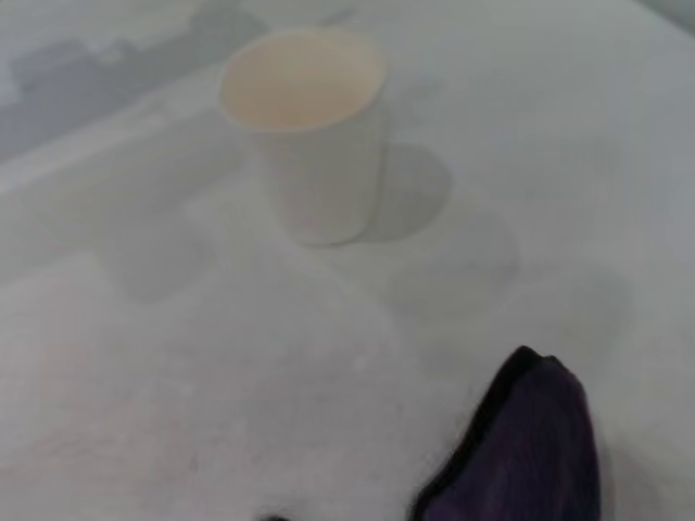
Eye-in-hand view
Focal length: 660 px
The range from the camera to pixel (219, 288) is 12.4 inches.
In camera coordinates, pixel (291, 156) has a depth of 10.3 inches.
The scene depth at pixel (282, 369) is 11.1 inches.
Measured from the camera, pixel (300, 401) is 10.7 inches away.
